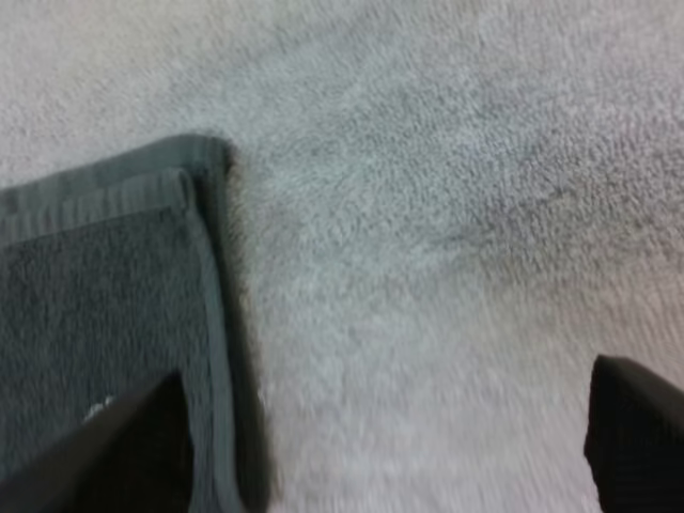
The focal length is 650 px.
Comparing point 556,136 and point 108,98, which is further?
point 108,98

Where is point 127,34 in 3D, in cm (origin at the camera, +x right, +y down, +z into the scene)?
(-9.4, -9.8, 27.8)

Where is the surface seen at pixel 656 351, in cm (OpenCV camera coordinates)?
(8.6, 2.4, 18.5)

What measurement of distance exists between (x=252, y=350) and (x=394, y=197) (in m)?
0.082

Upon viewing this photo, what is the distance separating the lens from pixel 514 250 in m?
0.203

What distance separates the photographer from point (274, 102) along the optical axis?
0.801 ft

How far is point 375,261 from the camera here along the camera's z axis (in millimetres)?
226

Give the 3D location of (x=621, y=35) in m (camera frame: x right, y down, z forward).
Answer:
(0.078, -0.067, 0.189)

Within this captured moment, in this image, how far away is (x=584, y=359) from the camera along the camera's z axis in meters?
0.194

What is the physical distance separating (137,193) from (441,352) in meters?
0.147

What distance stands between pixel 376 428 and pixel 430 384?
2.6 centimetres

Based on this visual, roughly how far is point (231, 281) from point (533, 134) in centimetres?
12.5

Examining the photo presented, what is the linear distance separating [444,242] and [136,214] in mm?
137

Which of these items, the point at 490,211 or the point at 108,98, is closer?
the point at 490,211

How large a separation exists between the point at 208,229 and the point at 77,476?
0.624ft

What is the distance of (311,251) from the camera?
238 mm

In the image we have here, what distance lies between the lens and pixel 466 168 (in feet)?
0.689

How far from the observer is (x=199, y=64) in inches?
10.25

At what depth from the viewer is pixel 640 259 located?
0.612 feet

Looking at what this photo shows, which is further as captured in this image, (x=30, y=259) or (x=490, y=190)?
(x=30, y=259)

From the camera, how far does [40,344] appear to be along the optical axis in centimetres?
30.7
